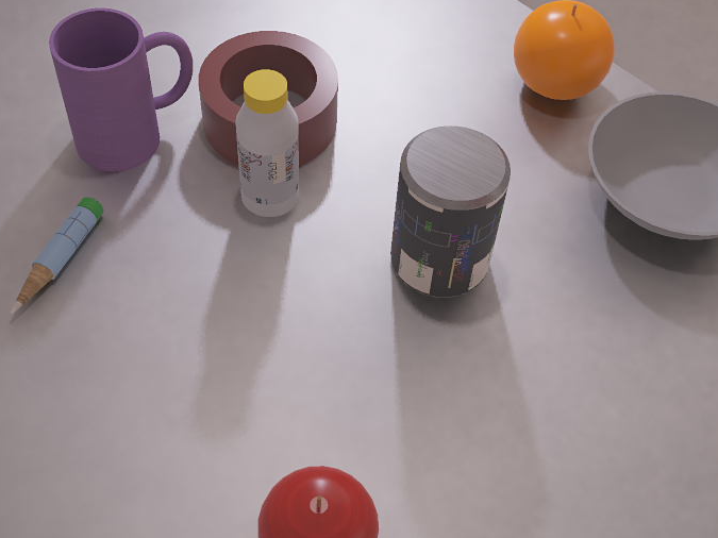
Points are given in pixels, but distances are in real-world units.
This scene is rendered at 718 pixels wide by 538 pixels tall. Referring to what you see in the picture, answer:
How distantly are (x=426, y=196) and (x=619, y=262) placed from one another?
19.3 cm

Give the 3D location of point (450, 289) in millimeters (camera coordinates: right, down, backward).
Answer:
(66, 15, -755)

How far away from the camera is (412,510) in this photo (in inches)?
26.44

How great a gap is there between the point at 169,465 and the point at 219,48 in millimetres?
342

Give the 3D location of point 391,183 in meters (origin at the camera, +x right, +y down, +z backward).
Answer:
(0.026, -0.068, -0.830)

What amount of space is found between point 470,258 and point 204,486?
0.770 feet

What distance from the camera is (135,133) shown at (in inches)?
31.58

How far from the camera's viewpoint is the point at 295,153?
0.766 metres

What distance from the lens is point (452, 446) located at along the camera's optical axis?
0.699m

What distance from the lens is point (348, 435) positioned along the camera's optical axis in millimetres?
701

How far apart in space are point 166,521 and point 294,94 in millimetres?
382

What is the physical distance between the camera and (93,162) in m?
0.822

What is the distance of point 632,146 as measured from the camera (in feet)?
2.788

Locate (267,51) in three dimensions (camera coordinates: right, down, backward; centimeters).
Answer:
(-7.4, -17.6, -85.3)

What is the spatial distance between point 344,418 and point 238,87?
31.1cm

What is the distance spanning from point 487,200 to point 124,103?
0.281 m

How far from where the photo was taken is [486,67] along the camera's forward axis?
2.990 feet

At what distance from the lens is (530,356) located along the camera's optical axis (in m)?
0.742
